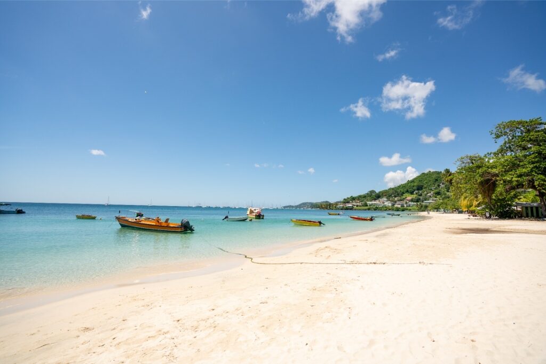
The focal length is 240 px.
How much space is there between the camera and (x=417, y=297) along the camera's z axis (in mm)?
5680

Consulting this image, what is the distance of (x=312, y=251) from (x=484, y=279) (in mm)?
8742

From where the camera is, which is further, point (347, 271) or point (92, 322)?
point (347, 271)

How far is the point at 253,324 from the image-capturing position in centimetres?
481

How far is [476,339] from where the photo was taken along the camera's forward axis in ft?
12.6

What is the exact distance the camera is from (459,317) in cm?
457

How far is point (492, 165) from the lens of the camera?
91.2 ft

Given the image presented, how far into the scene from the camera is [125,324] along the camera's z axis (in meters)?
5.18

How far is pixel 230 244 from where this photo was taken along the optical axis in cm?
1885

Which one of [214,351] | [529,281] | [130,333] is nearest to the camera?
[214,351]

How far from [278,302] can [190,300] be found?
8.18 feet

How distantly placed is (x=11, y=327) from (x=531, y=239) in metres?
22.2

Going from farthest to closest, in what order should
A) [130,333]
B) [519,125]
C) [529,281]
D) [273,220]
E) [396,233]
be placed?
[273,220] > [519,125] > [396,233] > [529,281] > [130,333]

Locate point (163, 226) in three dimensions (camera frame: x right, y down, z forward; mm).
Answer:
(-11468, 4701, 24684)

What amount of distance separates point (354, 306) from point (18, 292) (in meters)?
11.0

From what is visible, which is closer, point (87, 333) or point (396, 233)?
point (87, 333)

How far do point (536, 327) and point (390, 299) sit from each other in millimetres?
2351

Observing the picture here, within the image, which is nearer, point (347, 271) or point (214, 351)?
point (214, 351)

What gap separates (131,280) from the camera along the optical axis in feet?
30.8

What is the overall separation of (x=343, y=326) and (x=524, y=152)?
3368 centimetres

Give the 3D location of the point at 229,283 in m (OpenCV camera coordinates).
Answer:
(-1.51, 3.51, 8.13)

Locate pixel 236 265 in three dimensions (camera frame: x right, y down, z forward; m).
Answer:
(-1.75, 4.04, 11.37)

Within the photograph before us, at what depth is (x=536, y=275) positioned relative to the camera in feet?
22.3
